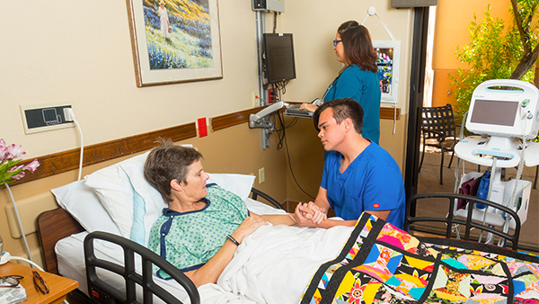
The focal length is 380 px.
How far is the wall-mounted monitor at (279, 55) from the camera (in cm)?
268.8
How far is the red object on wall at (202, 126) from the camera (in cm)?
234.0
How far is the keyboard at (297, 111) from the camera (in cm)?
250.0
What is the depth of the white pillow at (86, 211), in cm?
158.4
